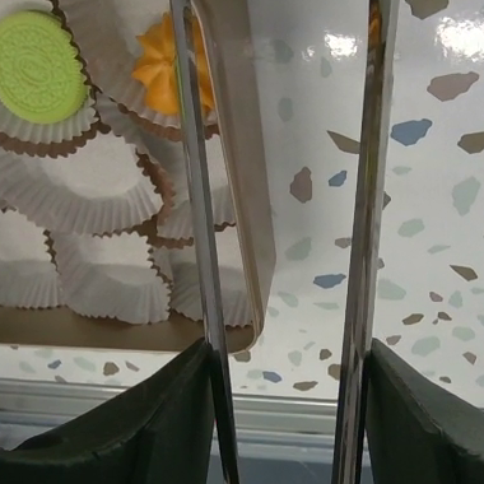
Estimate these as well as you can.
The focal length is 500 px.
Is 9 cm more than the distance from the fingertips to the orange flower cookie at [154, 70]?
Nope
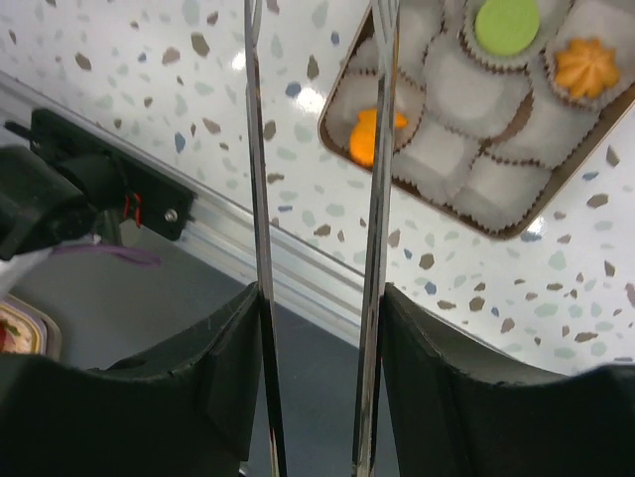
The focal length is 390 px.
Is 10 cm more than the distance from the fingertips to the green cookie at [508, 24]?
Nope
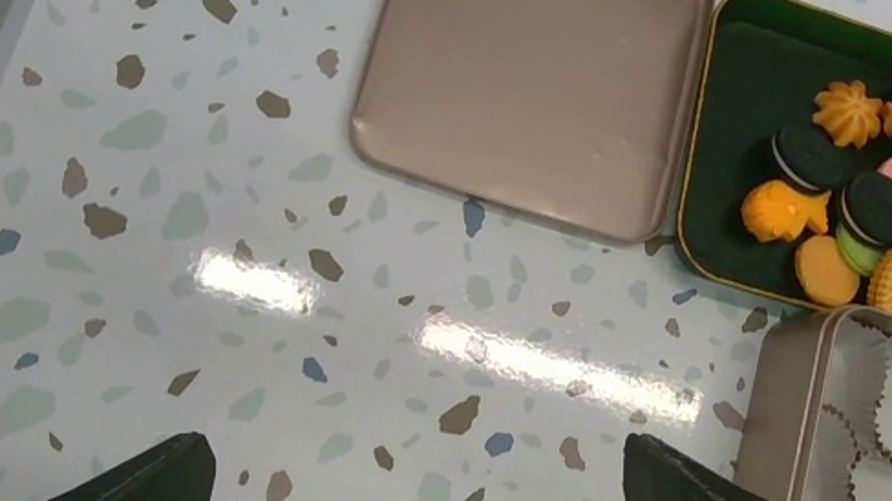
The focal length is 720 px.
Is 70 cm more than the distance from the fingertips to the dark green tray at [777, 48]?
Yep
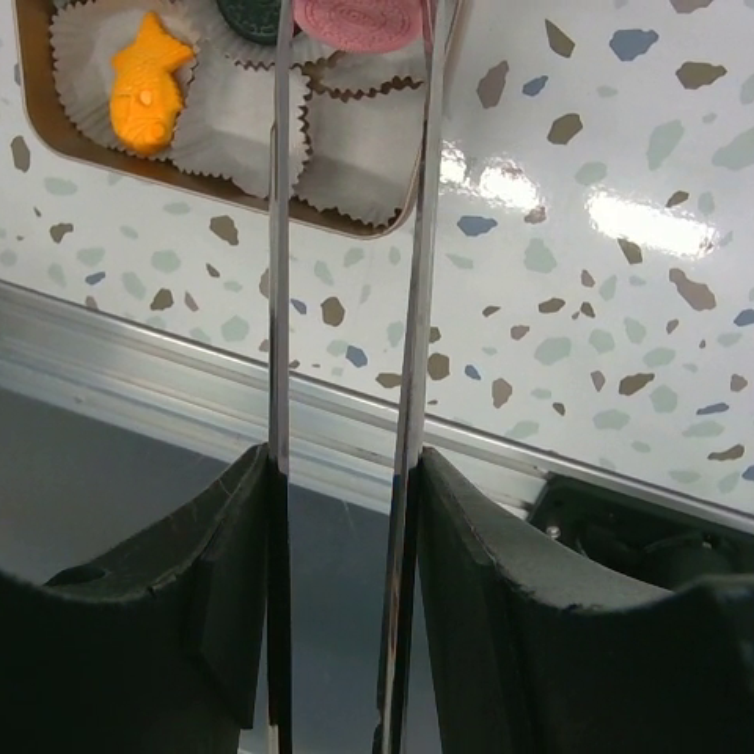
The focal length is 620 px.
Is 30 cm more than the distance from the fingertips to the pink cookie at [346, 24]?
Yep
